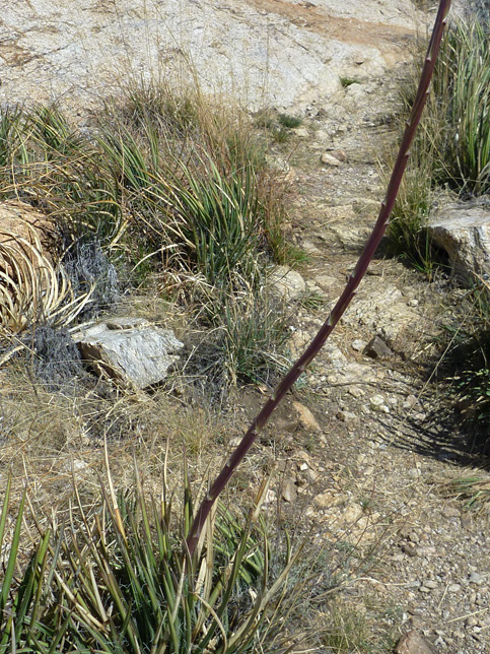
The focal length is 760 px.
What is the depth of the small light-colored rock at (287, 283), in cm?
385.7
